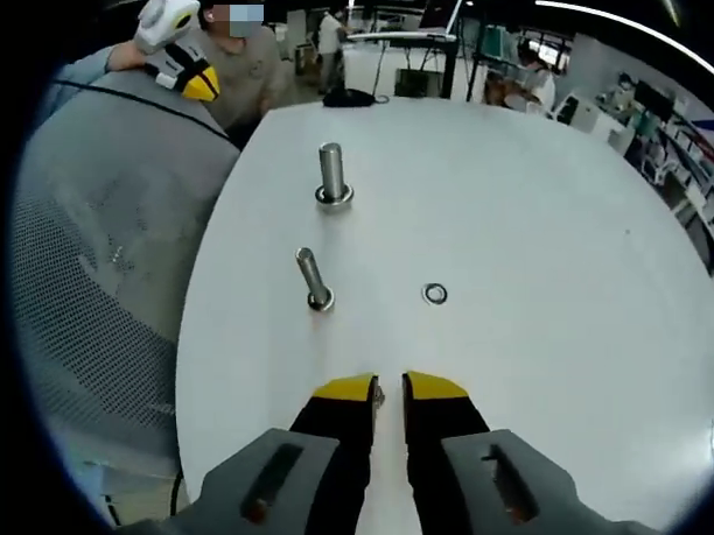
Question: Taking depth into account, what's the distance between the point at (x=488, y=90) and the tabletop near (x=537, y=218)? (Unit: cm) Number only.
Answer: 231

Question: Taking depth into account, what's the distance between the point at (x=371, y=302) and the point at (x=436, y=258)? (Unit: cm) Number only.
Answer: 7

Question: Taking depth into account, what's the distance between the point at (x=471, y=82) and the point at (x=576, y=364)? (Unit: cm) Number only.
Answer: 206

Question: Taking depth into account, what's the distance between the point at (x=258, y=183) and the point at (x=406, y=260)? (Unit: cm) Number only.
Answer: 21

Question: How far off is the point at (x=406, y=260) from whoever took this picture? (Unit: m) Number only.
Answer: 0.20

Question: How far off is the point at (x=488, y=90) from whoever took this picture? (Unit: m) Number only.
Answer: 1.61

